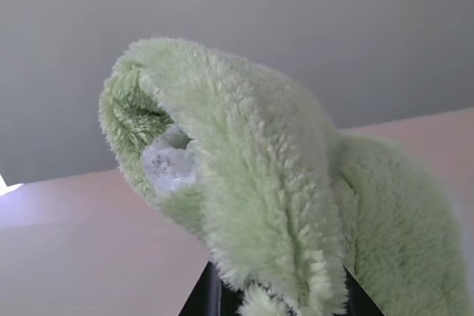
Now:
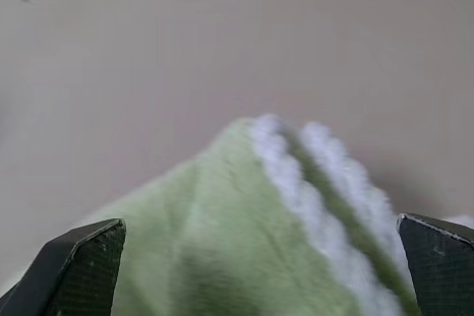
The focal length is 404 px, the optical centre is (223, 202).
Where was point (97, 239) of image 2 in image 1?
on the gripper
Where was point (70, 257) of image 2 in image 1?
on the gripper
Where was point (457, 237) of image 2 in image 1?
on the gripper
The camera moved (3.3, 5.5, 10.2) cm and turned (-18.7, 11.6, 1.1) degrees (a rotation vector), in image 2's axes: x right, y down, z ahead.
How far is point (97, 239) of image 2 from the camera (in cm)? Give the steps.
Same point in image 1: it moves with the camera, so can't triangulate
Depth by eye: about 8.3 cm
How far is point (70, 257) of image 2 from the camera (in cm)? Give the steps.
Same point in image 1: it moves with the camera, so can't triangulate
Depth by eye: about 7.1 cm
